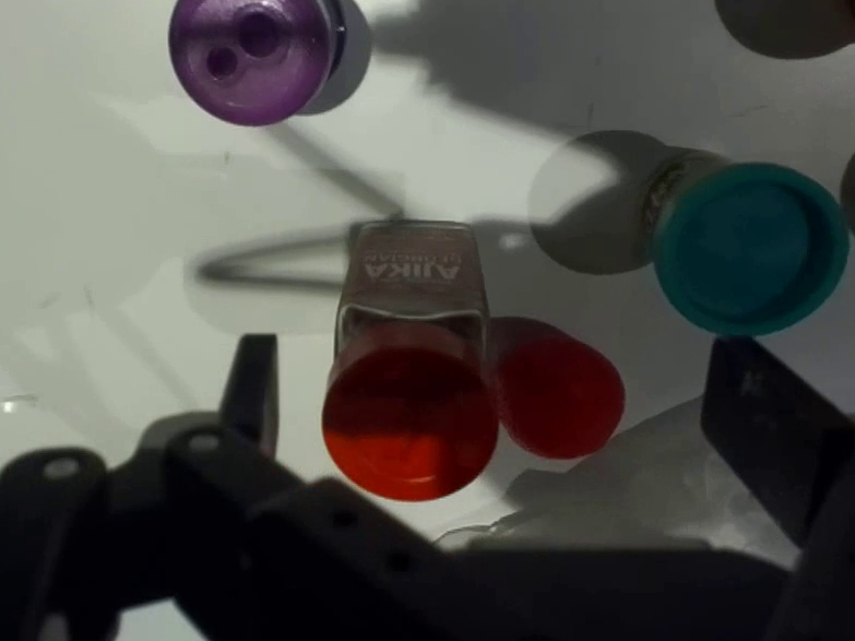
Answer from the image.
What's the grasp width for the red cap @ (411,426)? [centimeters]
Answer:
Width-wise, the red cap @ (411,426) comes in at 4.2 cm.
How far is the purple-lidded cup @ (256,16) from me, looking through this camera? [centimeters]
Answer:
The purple-lidded cup @ (256,16) is at a depth of 21.3 cm.
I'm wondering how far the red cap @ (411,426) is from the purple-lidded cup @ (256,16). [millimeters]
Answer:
Measured in 3D, the distance from the purple-lidded cup @ (256,16) to the red cap @ (411,426) is 114 mm.
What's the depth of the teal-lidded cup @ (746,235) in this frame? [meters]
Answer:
The camera sees the teal-lidded cup @ (746,235) at a depth of 0.230 m.
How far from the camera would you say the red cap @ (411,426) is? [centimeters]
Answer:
The red cap @ (411,426) sits 19.7 cm from the camera.
